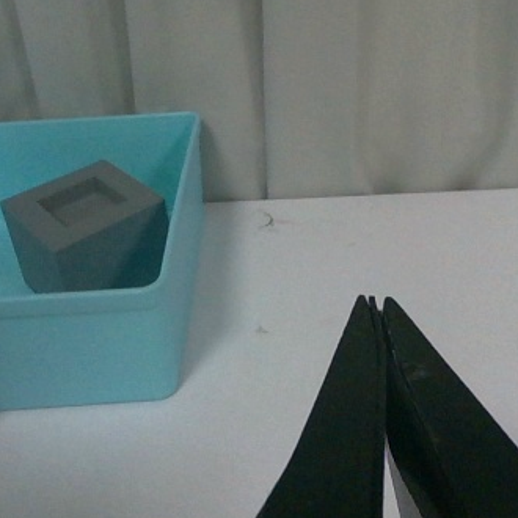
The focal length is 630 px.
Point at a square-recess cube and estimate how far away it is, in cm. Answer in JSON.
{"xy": [88, 231], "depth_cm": 43.4}
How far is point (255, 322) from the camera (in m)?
0.473
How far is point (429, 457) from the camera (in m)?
0.069
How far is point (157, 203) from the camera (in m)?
0.463
